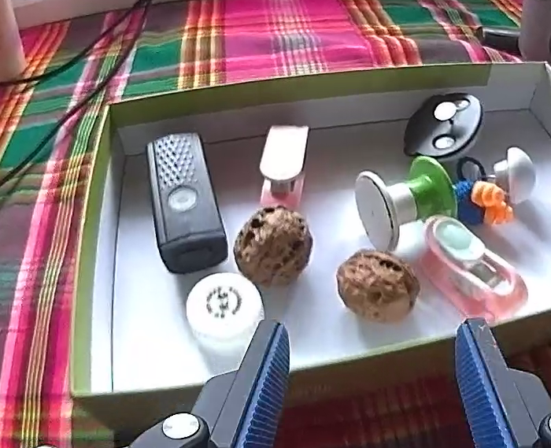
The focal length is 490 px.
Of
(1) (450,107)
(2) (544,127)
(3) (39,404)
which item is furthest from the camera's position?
(2) (544,127)

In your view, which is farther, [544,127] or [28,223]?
[544,127]

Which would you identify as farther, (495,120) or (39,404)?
(495,120)

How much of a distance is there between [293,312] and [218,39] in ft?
0.718

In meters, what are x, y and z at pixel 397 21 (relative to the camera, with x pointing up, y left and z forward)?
(0.157, -0.090, 0.343)

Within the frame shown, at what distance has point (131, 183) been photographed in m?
0.234

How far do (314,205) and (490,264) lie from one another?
0.273 ft

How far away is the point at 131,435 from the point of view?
0.518 feet

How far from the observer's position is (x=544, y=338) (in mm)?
158

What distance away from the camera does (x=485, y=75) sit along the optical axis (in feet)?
0.780

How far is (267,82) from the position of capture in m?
0.228

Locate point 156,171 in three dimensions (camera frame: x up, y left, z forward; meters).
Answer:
(0.023, 0.053, 0.209)

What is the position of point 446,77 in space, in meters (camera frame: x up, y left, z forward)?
(0.078, -0.088, 0.236)

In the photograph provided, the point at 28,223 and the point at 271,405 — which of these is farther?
the point at 28,223

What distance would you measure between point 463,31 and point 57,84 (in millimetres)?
302

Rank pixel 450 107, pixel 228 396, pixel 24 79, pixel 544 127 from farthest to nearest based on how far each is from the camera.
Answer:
1. pixel 24 79
2. pixel 544 127
3. pixel 450 107
4. pixel 228 396

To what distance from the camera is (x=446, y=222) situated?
7.05 inches

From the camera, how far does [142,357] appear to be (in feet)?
0.575

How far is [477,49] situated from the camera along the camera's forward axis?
30.2cm

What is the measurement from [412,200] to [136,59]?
0.229 metres

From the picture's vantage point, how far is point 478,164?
0.219 metres

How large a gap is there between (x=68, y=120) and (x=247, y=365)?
23.6 centimetres

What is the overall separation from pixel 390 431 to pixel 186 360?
0.255 ft
